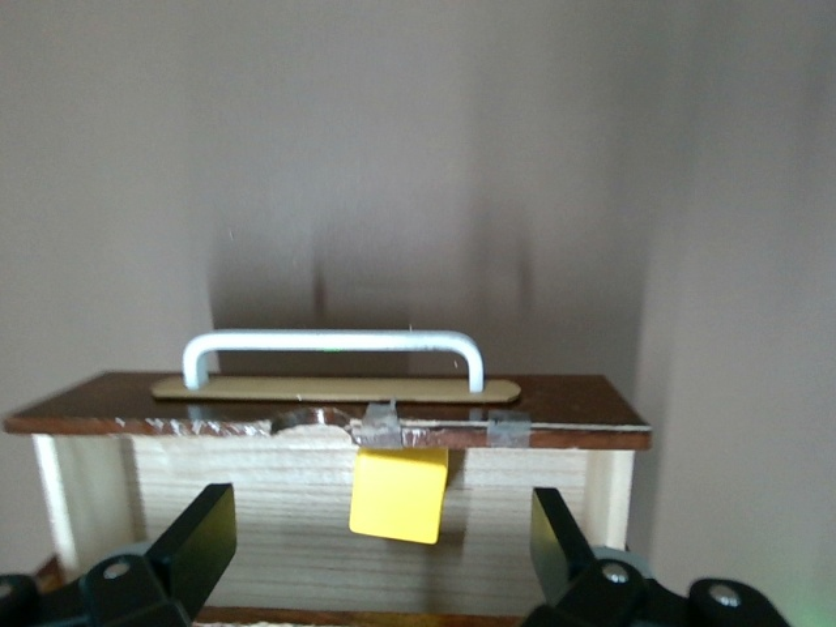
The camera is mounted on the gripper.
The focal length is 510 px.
**Scanning the photo from the right edge inward, does the handle show up earlier than the yellow block @ x=399, y=483?
A) no
B) yes**
A

**Reading across the image the way English is read, which one comes earlier, the handle or the yellow block @ x=399, y=483?
A) the handle
B) the yellow block**
A

